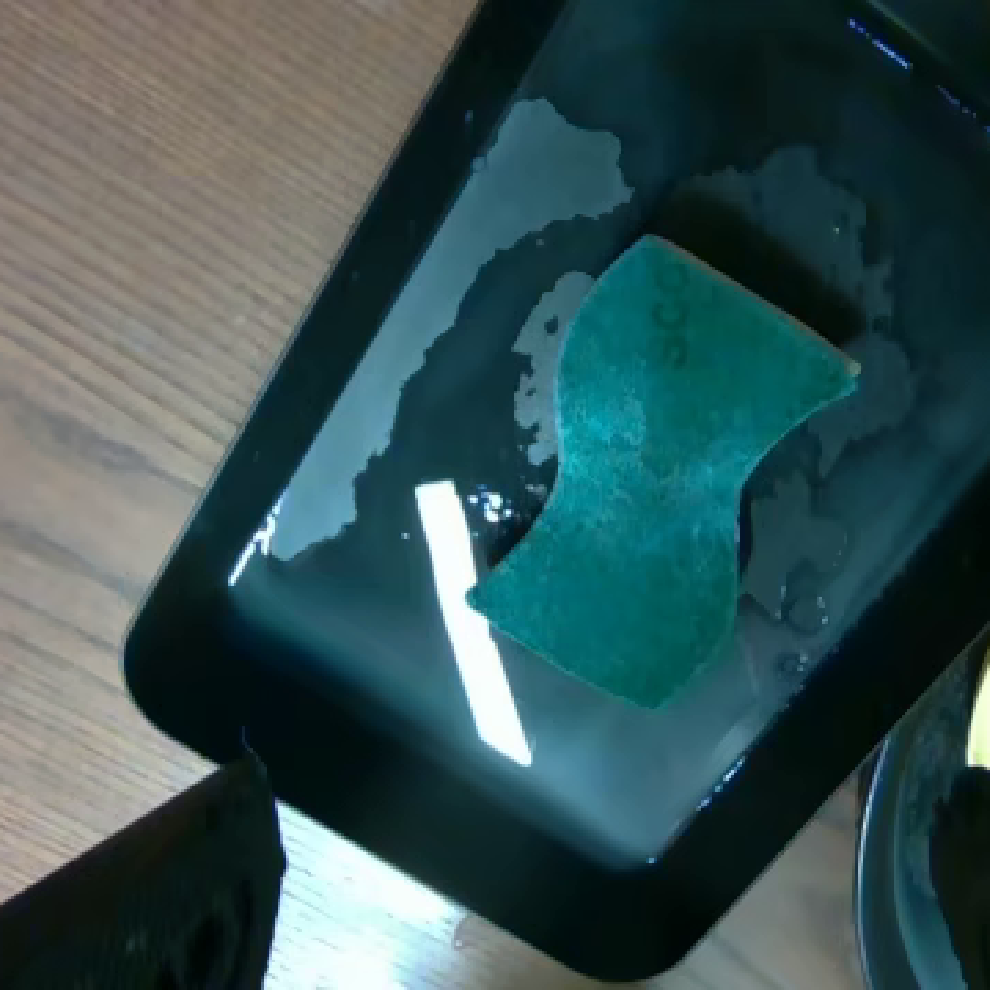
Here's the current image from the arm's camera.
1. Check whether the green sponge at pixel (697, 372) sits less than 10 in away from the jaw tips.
Yes
